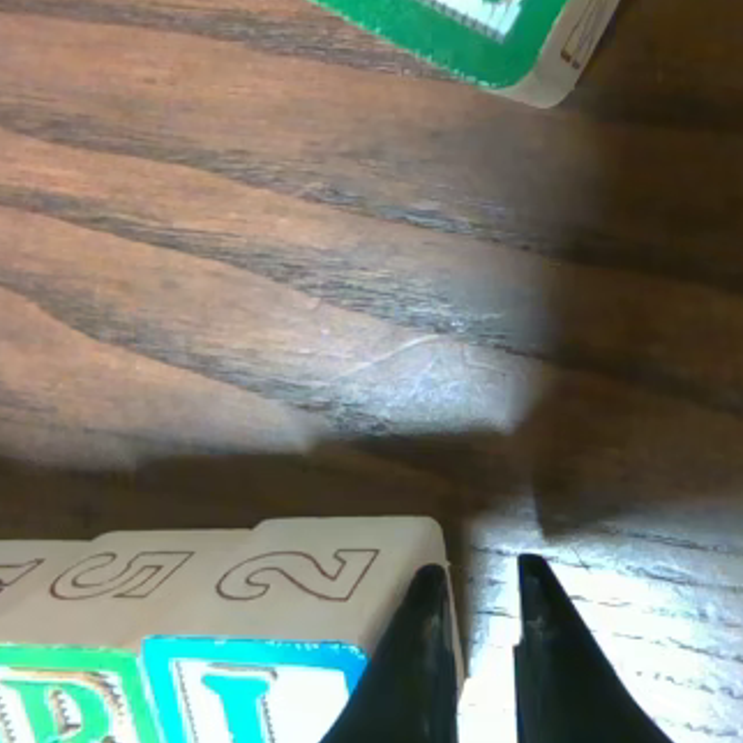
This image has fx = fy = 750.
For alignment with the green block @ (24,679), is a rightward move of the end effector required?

Nope

